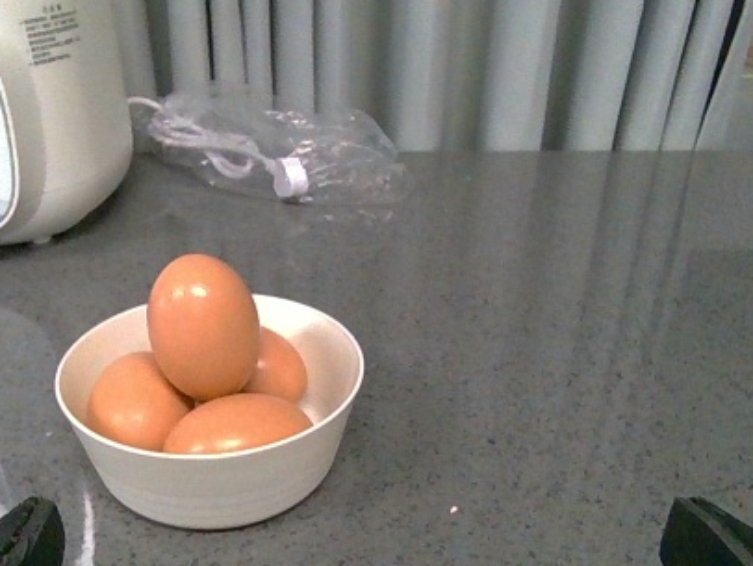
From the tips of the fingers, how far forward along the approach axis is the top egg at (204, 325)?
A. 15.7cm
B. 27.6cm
A
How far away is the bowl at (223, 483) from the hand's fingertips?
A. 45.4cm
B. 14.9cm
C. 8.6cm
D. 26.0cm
B
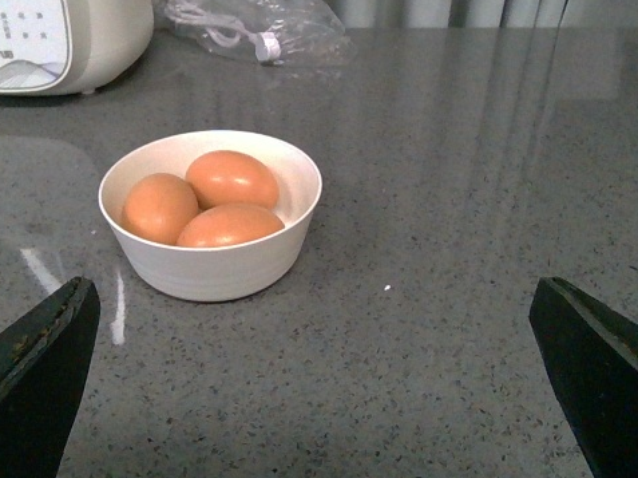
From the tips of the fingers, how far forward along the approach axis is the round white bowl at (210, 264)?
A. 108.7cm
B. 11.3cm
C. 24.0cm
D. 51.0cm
B
